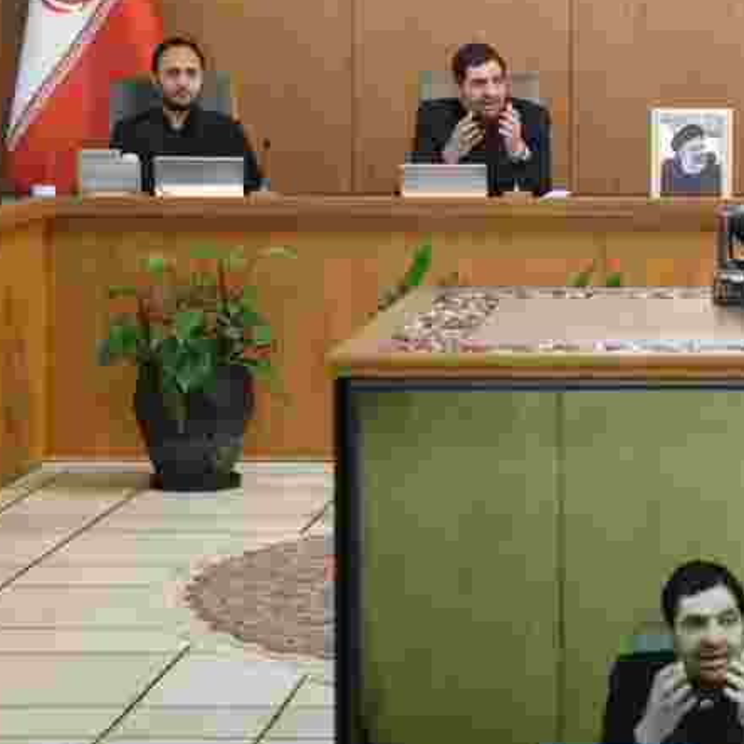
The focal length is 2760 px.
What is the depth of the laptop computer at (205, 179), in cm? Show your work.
Endpoints: (154, 177), (245, 177)
Actual size ≈ 29.7 cm
Apparent size = 245 − 154 = 91 px
Depth = focal length × actual size ÷ apparent size = 2760 × 29.7 ÷ 91 = 900.8 cm
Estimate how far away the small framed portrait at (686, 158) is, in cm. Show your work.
Endpoints: (691, 107), (691, 198)
Actual size ≈ 30.0 cm
Apparent size = 198 − 107 = 91 px
Depth = focal length × actual size ÷ apparent size = 2760 × 30.0 ÷ 91 = 909.9 cm
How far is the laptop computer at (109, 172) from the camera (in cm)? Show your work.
Endpoints: (77, 173), (141, 173)
Actual size ≈ 21.3 cm
Apparent size = 141 − 77 = 64 px
Depth = focal length × actual size ÷ apparent size = 2760 × 21.3 ÷ 64 = 918.6 cm
